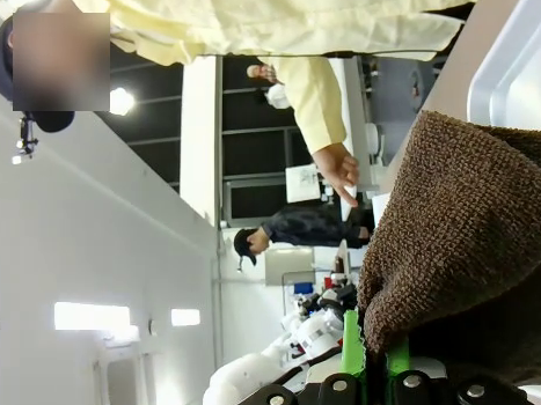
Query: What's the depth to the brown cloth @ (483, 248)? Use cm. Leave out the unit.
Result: 9.6
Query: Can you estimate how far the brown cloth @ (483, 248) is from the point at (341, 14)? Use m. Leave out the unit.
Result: 0.600
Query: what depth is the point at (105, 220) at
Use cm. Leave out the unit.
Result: 302.4
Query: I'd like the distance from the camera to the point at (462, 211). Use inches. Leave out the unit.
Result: 3.8
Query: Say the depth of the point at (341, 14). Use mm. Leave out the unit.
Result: 610
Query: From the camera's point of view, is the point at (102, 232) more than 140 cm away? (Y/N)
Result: Y.
